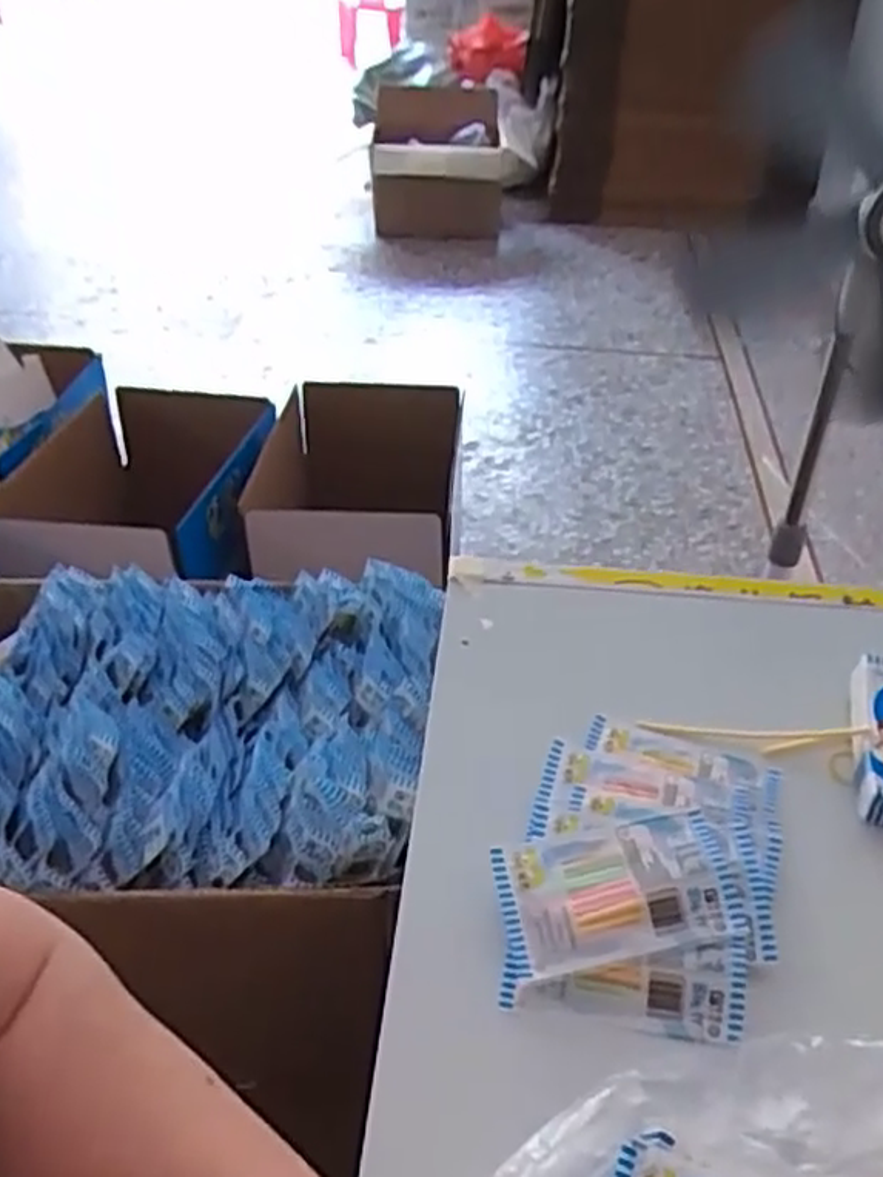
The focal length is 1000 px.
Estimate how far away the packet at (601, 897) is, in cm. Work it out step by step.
Edges: (503, 915), (725, 866)
Real span ~ 10.3 cm
Apparent span = sqrt((725 - 503)**2 + (915 - 866)**2) = 227 px
Distance = focal length * real span / apparent span = 1000 * 10.3 / 227 = 45.4 cm
